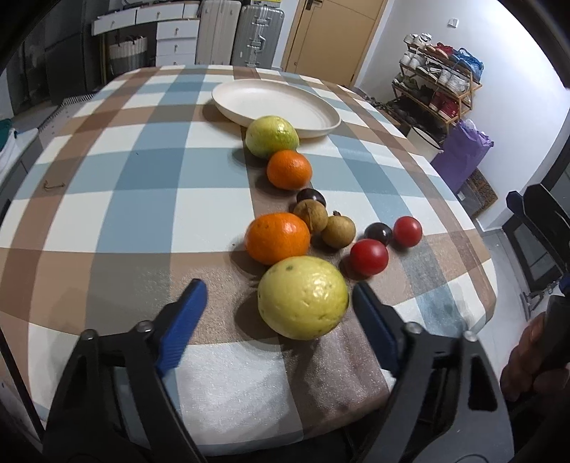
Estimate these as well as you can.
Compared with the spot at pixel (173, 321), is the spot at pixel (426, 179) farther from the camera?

Yep

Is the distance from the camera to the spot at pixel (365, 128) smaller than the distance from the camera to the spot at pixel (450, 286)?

Nope

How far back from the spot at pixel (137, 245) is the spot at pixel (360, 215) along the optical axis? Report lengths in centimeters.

7.6 centimeters

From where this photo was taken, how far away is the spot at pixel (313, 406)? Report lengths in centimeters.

9.8 centimeters

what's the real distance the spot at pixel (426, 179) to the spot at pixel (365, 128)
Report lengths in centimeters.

15.5 centimeters

